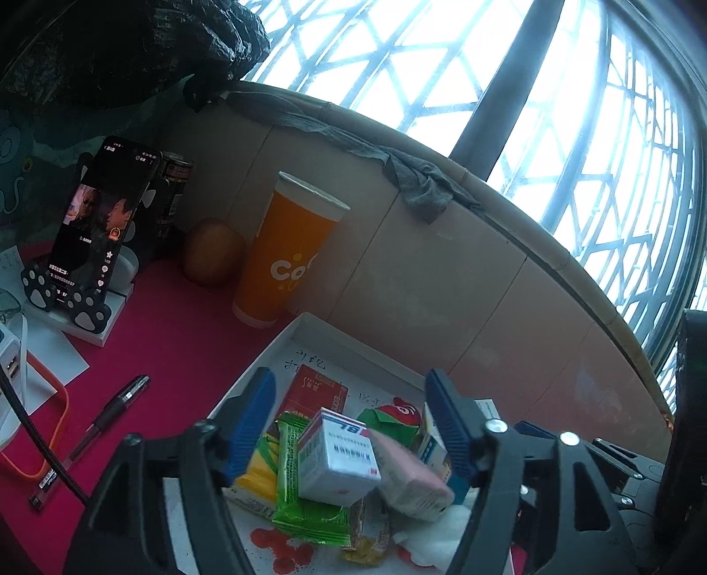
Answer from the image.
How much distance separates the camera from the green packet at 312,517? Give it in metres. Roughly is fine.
roughly 0.11 m
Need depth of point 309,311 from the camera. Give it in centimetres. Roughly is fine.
roughly 37 cm
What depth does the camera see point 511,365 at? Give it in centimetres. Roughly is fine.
roughly 36 cm
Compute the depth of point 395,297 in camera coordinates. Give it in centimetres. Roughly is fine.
roughly 35 cm
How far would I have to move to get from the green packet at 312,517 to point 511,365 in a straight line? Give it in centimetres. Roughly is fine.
roughly 37 cm
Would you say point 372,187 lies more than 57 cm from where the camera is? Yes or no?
no
